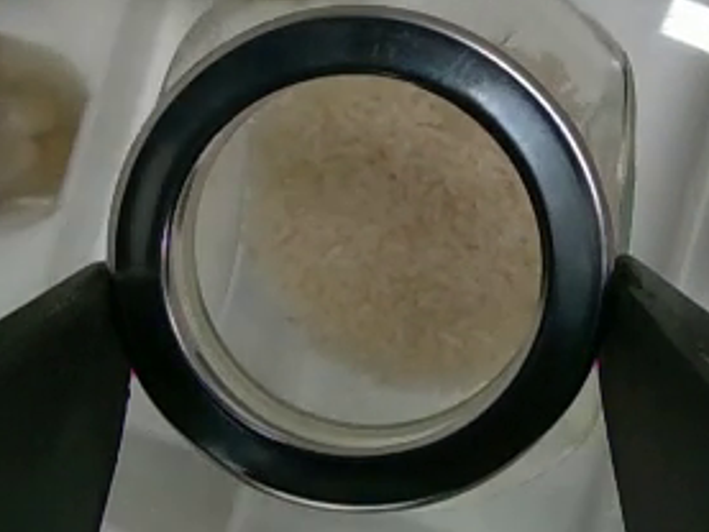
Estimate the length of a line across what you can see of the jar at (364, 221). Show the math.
Physical size ≈ 6.5 cm
Edge pixels: (123, 175), (611, 269)
Apparent size = sqrt((611 - 123)^2 + (269 - 175)^2) = 497 px
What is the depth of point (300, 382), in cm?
21.1
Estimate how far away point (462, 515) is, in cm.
31.7
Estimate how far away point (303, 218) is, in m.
0.216
